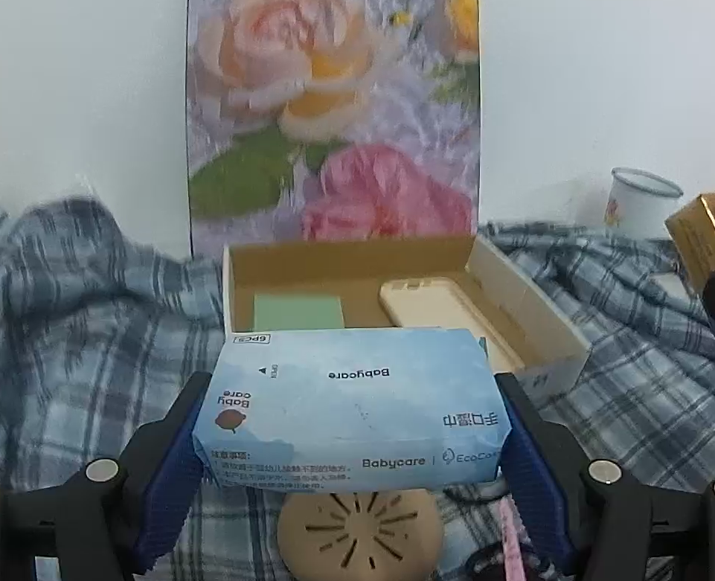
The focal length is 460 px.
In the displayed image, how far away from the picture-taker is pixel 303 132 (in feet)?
1.338

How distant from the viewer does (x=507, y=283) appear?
38.5 cm

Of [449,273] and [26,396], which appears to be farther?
[449,273]

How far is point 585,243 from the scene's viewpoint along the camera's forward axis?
1.453 ft

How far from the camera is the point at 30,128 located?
1.209ft

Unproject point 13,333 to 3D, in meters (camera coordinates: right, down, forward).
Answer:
(-0.250, 0.036, 0.263)

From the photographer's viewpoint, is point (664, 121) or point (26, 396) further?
point (664, 121)

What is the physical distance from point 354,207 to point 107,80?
0.285m

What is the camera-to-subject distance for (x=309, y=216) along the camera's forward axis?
0.433m

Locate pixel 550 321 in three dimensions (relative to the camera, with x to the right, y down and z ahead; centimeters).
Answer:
(14.9, 2.5, 33.3)

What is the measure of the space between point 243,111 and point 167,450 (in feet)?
1.219

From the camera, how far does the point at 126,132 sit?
0.404 m

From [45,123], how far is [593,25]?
66.3 cm

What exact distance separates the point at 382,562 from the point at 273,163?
0.345 meters

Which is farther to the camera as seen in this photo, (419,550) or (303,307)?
(303,307)

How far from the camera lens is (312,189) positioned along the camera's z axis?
426 mm

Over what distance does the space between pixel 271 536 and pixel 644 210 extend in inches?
20.75

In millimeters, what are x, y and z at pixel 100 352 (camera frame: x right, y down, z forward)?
(-170, 44, 270)

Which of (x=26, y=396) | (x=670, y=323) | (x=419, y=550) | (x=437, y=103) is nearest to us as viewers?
(x=419, y=550)

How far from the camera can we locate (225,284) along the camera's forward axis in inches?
12.58

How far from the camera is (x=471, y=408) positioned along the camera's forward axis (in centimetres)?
10.1

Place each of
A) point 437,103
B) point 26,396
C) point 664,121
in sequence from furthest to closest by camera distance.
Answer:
point 664,121, point 437,103, point 26,396

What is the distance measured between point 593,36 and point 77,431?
2.214 feet
